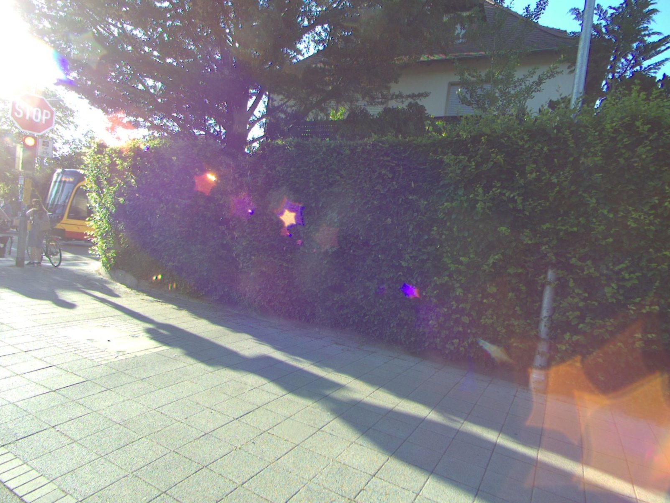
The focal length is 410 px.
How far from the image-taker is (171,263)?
25.9ft

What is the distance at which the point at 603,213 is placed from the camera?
438 cm

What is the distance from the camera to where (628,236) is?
14.4 feet

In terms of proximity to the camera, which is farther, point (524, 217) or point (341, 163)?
point (341, 163)

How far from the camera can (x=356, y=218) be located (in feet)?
19.5

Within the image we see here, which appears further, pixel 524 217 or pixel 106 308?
pixel 106 308

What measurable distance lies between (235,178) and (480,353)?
490 centimetres

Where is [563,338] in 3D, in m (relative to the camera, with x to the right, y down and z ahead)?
(2.57, 0.95, 4.66)

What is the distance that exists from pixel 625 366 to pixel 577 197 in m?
1.82

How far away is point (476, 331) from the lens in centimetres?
508

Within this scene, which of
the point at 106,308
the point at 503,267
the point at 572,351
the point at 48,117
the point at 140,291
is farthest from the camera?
the point at 48,117

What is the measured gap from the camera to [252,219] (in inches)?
266

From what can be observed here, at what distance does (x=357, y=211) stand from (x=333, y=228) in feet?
1.53

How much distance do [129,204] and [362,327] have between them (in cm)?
528

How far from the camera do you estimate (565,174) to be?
185 inches

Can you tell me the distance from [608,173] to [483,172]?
49.1 inches

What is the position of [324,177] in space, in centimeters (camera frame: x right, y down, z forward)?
(-16, -104, 612)

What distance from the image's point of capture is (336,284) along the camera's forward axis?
6184mm

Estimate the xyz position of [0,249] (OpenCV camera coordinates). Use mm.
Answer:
(-7541, -45, 9227)

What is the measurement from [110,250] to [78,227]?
37.5 ft

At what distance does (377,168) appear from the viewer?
5737 mm

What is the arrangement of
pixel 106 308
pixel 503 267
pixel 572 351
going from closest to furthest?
pixel 572 351, pixel 503 267, pixel 106 308

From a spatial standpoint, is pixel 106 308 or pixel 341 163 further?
pixel 106 308
